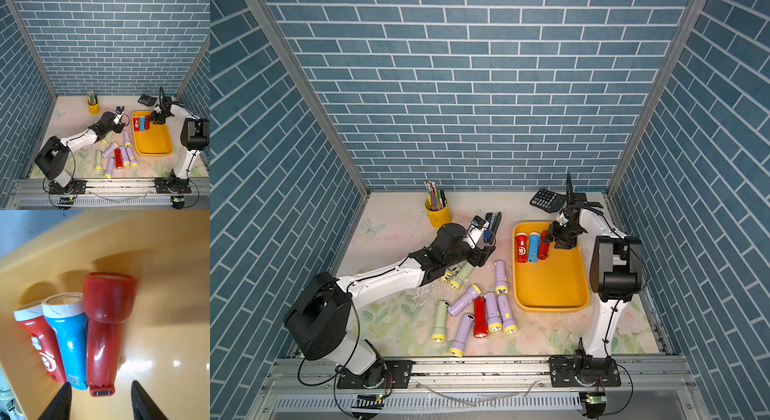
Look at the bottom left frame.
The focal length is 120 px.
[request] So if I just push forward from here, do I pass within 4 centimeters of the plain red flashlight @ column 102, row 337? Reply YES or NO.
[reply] YES
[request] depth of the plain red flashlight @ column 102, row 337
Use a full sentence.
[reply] Judging by eye, the plain red flashlight @ column 102, row 337 is 10.7 centimeters from the camera.
